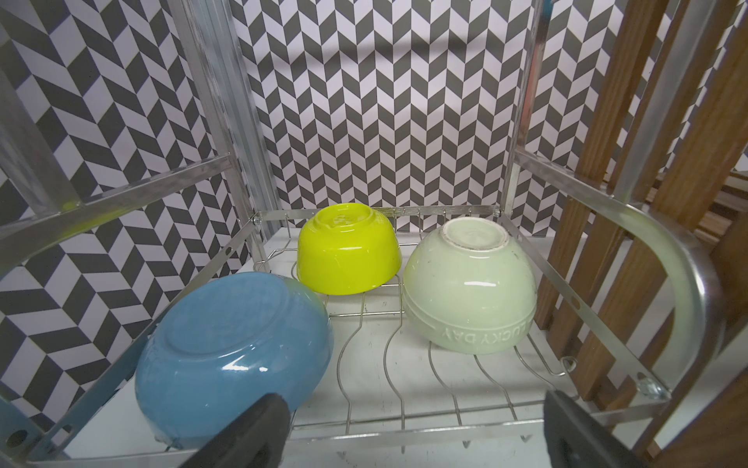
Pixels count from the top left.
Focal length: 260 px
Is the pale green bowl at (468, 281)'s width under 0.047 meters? no
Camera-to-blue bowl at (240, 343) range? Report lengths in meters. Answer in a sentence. In this image, the depth of the blue bowl at (240, 343) is roughly 0.159 meters.
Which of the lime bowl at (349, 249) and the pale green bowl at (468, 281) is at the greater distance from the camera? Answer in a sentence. Comparing the pale green bowl at (468, 281) and the lime bowl at (349, 249), the more distant object is the lime bowl.
